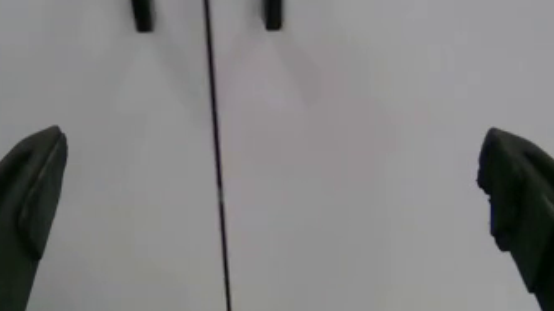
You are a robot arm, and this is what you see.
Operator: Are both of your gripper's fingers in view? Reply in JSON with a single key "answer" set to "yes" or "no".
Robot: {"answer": "yes"}
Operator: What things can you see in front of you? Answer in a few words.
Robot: White panels, two black handles, gripper fingers
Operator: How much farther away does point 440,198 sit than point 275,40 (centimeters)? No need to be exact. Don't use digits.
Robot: Ten centimetres
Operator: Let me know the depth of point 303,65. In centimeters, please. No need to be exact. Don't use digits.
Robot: Thirty-six centimetres
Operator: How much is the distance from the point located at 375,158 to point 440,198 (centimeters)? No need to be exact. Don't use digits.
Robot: Seven centimetres
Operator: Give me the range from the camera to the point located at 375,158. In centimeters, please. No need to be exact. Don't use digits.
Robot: Forty-two centimetres
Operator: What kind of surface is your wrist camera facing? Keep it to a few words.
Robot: A plain, pale surface with a dark seam
